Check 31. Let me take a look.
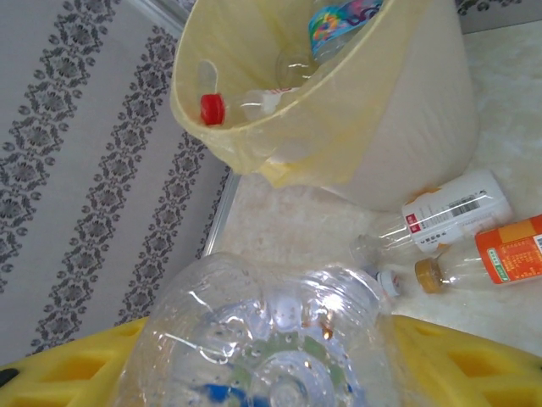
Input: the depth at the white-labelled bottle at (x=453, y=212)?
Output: Approximately 35.8cm.
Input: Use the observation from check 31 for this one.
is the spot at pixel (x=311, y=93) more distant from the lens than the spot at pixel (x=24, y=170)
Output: No.
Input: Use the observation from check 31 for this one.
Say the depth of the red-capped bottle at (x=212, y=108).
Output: Approximately 31.6cm.
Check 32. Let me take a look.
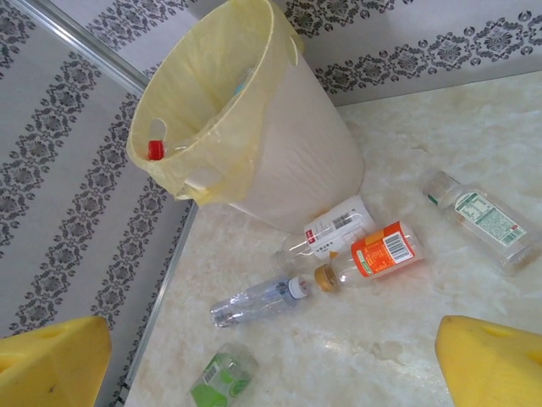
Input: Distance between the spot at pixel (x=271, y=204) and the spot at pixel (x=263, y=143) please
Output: Approximately 12.0cm.
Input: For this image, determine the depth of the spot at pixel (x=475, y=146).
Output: Approximately 47.9cm.
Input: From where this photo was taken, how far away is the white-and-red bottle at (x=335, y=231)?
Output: Approximately 48.8cm.
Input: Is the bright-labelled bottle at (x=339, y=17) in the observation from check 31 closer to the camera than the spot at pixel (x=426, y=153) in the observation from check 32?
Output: Yes.
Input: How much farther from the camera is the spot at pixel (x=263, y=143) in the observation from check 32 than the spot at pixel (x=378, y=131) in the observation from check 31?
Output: 12.2cm.
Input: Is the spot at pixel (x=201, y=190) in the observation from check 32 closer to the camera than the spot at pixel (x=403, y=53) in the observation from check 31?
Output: No.
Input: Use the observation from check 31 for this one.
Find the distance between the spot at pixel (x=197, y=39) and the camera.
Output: Approximately 37.6cm.
